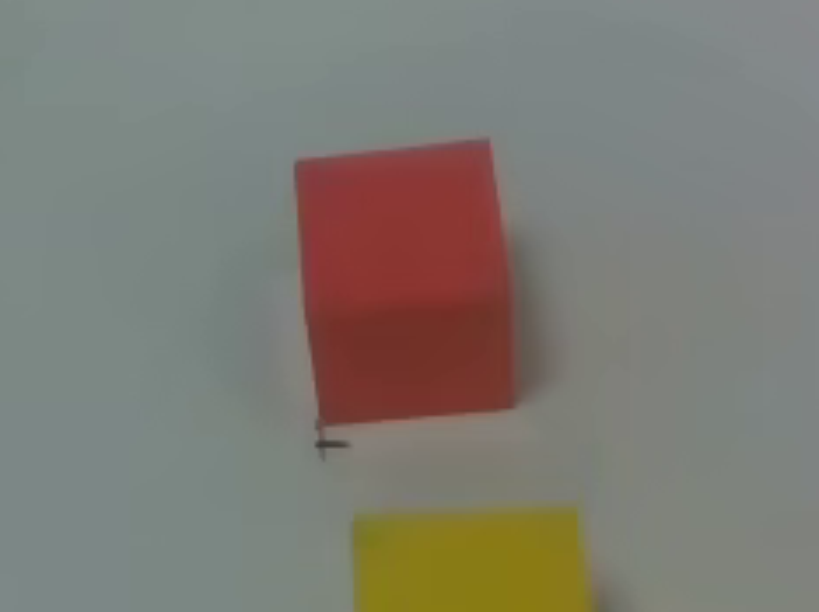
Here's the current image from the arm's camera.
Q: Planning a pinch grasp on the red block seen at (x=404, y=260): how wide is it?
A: 39 millimeters
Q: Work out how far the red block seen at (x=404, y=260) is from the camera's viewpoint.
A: 410 millimeters
